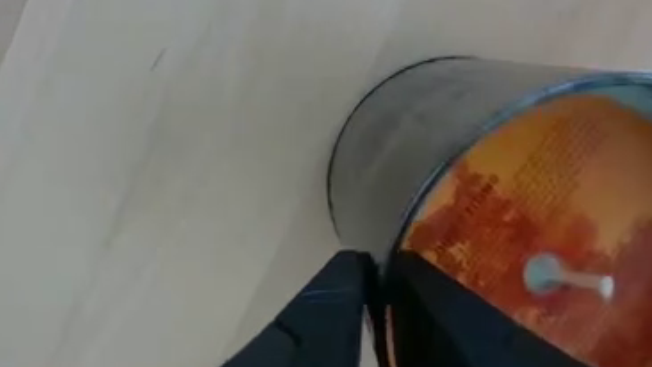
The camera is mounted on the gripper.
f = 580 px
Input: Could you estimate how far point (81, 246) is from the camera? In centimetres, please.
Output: 17.2 cm
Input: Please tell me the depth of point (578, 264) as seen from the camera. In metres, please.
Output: 0.124 m
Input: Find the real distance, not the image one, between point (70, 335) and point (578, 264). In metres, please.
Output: 0.147 m
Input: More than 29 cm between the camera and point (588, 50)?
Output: No
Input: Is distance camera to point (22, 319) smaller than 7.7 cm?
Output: No
